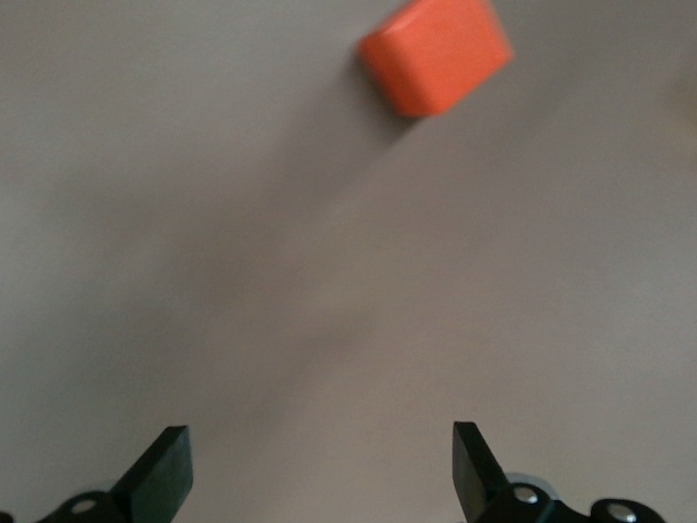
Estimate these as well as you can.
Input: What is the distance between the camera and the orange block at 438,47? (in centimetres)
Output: 21 centimetres
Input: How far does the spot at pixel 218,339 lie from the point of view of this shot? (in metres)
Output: 0.28 metres
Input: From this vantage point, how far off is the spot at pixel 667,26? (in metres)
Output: 0.30 metres
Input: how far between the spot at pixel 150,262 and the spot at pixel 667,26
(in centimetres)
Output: 37 centimetres
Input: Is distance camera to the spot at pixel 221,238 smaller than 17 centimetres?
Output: no
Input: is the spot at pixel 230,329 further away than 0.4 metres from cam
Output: no
